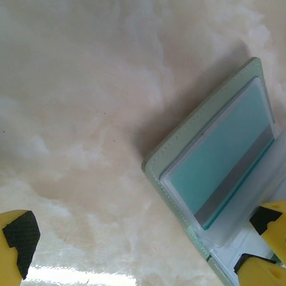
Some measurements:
Teleop check: in the wrist view, should I jog up or down to line up with the holder at (202, 123), and how far, in m? 0.012 m up relative to the gripper axis.
With respect to the gripper, is the teal card at (221, 149) located on the left or on the right? Confirmed: right.
Which direction, left or right, aligns the end effector with the holder at (202, 123)? Right, that's it.
Give me the range from the camera to the teal card at (221, 149). Use m. That's 0.155 m.
